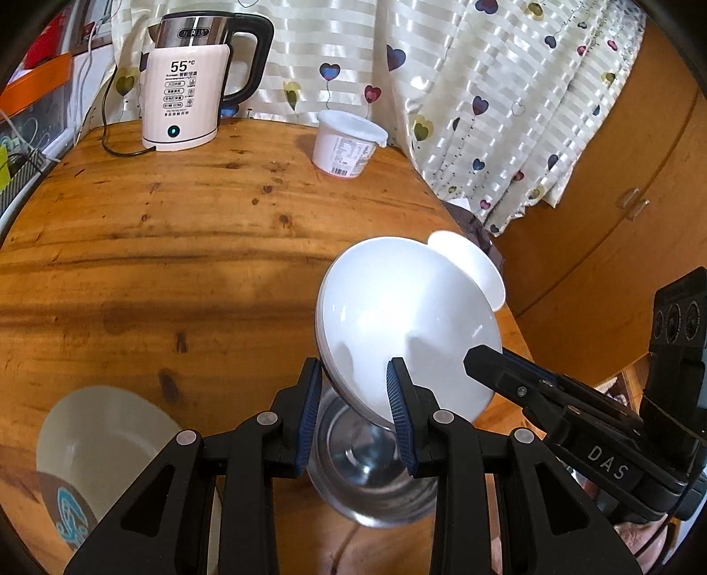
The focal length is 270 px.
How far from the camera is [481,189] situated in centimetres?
85.6

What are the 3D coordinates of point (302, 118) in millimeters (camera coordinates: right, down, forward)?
(-111, -409, 522)

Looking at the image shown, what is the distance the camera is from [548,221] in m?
0.782

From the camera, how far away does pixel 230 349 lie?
0.202 m

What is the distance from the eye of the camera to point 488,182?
2.697 feet

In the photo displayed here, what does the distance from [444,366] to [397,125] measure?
597mm

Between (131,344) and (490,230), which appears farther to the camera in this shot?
(490,230)

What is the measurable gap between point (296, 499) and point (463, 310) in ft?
0.580

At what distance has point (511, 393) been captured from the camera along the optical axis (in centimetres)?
10.9

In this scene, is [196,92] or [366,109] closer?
[196,92]

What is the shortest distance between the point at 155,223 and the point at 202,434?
0.748 feet

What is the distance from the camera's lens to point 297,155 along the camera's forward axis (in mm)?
419

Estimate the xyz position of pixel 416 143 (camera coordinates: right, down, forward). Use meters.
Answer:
(0.182, -0.431, 0.661)

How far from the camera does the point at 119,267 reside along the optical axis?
0.194m

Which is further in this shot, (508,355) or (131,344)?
(131,344)

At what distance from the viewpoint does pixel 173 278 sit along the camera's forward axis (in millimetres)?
214

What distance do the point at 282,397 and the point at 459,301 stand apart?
12.5 cm
